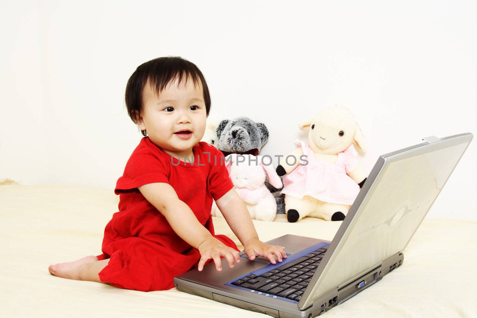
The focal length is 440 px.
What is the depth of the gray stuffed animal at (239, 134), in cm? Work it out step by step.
Opposite edges: (216, 135), (269, 135)
Real size: about 19.3 cm
Size in the image = 269 - 216 = 53 px
Depth = focal length * real size / size in the image = 440 * 19.3 / 53 = 160.2 cm
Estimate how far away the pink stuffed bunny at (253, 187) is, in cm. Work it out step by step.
Opposite edges: (234, 153), (272, 221)
Real size: about 26.7 cm
Size in the image = sqrt((272 - 234)^2 + (221 - 153)^2) = 78 px
Depth = focal length * real size / size in the image = 440 * 26.7 / 78 = 150.6 cm
